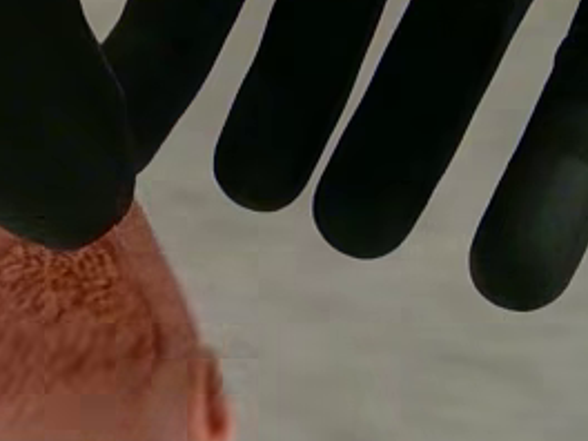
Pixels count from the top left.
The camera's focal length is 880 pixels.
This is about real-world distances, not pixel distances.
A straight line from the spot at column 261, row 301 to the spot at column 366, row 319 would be 0.084 m long.
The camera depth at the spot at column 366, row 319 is 0.646 m.
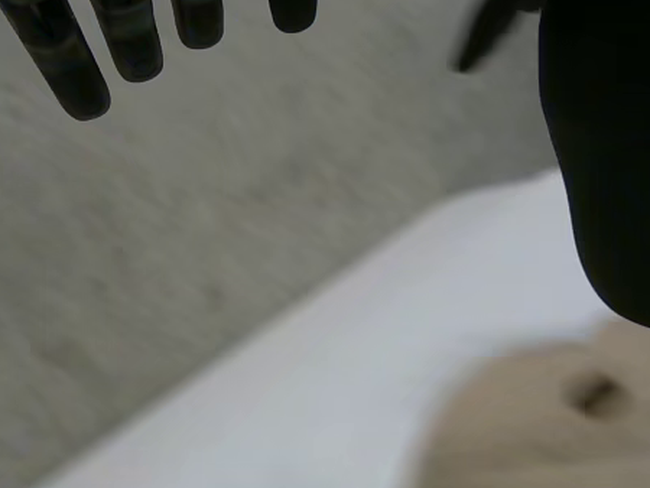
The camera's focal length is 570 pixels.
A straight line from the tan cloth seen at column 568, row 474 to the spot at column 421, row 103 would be 0.739 m long.
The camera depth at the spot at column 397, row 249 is 0.795 m.
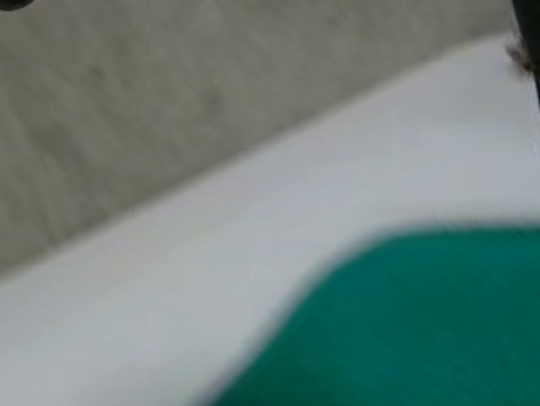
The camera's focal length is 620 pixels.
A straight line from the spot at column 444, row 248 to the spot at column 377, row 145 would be 0.251 m long.
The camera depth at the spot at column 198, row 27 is 0.684 m.
